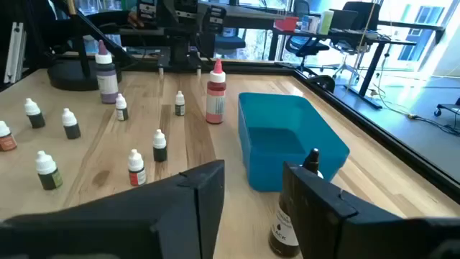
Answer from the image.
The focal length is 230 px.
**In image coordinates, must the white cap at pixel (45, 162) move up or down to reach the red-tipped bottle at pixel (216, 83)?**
Up

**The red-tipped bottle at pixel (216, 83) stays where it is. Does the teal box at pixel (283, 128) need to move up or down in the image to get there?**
Up

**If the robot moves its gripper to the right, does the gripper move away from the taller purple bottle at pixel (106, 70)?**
Yep

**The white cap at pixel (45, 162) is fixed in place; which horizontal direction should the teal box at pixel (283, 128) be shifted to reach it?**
Left

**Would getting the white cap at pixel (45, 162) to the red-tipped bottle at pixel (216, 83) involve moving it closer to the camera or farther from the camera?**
Farther

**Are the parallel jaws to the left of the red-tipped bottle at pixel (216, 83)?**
Nope

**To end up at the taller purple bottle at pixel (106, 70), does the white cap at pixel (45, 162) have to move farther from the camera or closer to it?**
Farther

